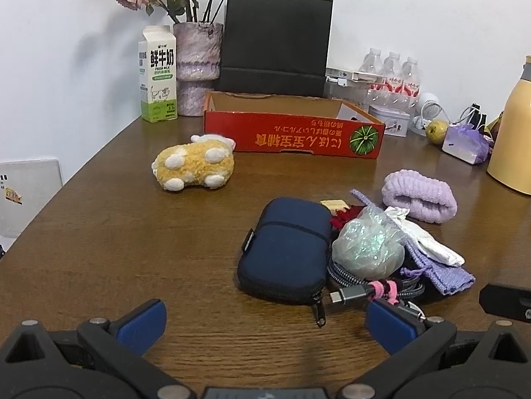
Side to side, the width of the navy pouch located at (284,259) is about 7.2 cm.
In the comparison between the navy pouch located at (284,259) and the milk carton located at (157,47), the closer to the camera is the navy pouch.
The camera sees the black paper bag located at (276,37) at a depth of 66.0 cm.
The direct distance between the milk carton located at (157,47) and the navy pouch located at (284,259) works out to 60.8 cm.
